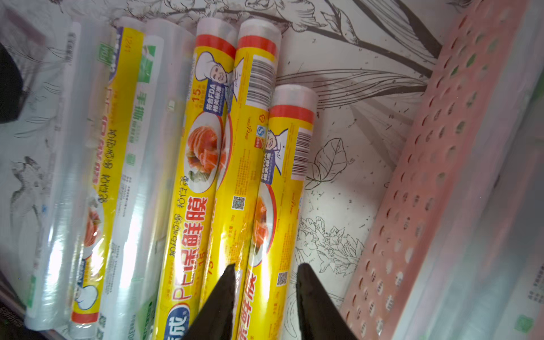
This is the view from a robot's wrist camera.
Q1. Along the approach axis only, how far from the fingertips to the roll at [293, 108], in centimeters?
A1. 9.4 centimeters.

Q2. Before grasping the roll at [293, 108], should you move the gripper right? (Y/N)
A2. Y.

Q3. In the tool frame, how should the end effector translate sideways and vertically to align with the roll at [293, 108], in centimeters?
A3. Right: 2.0 centimeters, up: 5.9 centimeters.

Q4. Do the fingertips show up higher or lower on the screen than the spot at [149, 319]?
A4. Higher.

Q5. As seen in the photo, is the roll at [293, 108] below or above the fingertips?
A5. Above.

